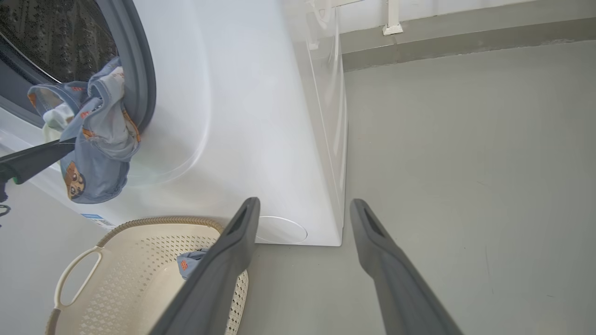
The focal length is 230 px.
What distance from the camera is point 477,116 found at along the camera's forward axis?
0.56 metres

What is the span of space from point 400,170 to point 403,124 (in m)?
0.16

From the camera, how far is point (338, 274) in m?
0.40

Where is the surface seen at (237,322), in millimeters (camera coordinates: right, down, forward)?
(-96, 242, 351)

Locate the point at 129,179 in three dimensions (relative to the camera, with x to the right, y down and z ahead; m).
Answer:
(-0.274, 0.018, 0.360)

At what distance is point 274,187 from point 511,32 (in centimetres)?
94.2

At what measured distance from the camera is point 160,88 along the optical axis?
231 mm

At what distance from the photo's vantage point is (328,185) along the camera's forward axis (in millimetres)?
291

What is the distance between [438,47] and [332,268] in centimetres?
79.6

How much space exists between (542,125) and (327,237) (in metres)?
0.56

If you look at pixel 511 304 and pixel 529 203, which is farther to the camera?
pixel 529 203

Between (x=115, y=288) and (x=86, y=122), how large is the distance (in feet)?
1.18

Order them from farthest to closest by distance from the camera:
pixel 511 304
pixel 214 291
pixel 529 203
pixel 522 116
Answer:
pixel 522 116, pixel 529 203, pixel 511 304, pixel 214 291

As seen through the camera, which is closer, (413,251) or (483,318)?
(483,318)

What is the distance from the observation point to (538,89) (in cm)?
56.8

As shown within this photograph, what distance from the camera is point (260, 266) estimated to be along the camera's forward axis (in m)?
0.45

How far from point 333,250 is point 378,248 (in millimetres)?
382

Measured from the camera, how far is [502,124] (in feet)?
1.72

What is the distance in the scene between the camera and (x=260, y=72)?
0.18 metres

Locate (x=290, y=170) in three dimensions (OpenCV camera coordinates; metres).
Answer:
(-0.010, 0.002, 0.268)

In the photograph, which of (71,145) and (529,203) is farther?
(529,203)

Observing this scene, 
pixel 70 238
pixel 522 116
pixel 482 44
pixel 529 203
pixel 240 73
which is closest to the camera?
pixel 240 73

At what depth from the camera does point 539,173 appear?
421 millimetres
